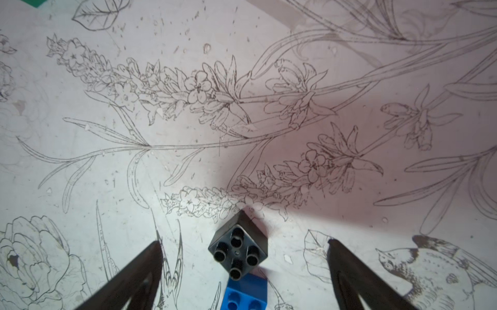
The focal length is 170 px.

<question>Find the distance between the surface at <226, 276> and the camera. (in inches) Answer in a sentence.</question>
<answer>It's roughly 6.0 inches from the lens.</answer>
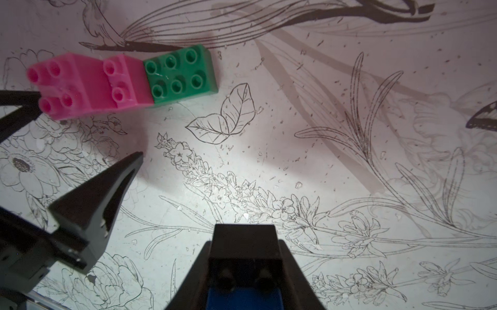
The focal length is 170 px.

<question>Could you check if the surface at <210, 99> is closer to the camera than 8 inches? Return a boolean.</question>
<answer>true</answer>
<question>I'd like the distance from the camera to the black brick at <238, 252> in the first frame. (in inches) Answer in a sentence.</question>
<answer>It's 4.9 inches away.</answer>
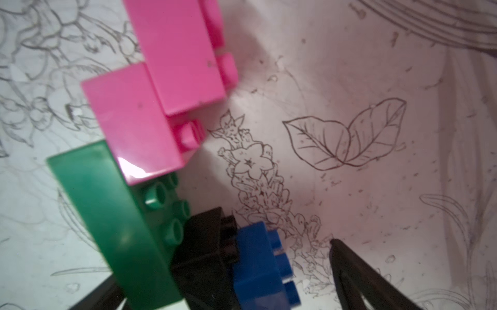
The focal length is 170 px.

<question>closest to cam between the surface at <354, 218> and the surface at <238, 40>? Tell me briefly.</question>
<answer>Going with the surface at <238, 40>.</answer>
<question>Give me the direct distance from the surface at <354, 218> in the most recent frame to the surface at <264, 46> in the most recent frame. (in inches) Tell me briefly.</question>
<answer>Roughly 4.1 inches.</answer>
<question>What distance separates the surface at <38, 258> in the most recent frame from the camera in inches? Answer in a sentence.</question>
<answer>The depth is 3.6 inches.</answer>
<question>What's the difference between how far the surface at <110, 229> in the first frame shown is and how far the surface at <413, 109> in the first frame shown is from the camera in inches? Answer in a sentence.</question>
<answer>The surface at <110, 229> in the first frame shown sits 1.8 inches further back.</answer>
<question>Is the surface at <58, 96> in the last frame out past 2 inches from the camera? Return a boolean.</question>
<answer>true</answer>
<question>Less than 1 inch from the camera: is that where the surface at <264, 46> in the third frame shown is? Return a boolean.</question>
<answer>false</answer>
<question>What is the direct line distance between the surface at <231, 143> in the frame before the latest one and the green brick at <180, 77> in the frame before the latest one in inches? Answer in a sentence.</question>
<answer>I get 2.5 inches.</answer>
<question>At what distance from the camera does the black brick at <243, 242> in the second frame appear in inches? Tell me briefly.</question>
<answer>Roughly 3.4 inches from the viewpoint.</answer>
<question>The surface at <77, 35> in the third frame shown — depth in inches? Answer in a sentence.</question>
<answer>The camera is 2.9 inches from the surface at <77, 35> in the third frame shown.</answer>
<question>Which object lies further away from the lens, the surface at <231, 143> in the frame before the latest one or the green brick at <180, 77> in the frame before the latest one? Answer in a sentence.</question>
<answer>I'd go with the surface at <231, 143> in the frame before the latest one.</answer>
